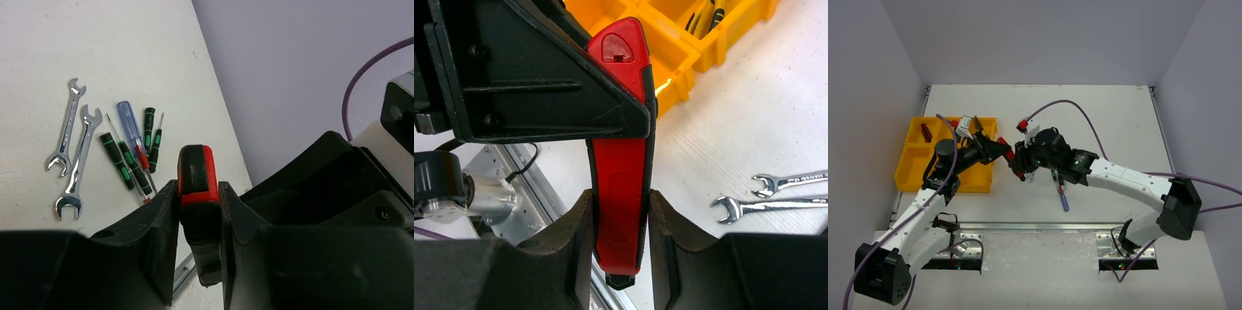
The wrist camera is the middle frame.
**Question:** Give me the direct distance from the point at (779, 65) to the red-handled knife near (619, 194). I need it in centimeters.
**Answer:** 33 centimeters.

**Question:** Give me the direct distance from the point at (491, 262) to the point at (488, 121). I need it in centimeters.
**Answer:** 9 centimeters.

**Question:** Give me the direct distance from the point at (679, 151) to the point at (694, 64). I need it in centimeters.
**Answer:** 12 centimeters.

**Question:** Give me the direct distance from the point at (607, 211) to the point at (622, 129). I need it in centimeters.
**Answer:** 5 centimeters.

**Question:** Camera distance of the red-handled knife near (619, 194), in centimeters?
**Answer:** 13 centimeters.

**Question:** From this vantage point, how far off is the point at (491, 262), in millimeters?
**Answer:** 35 millimeters.

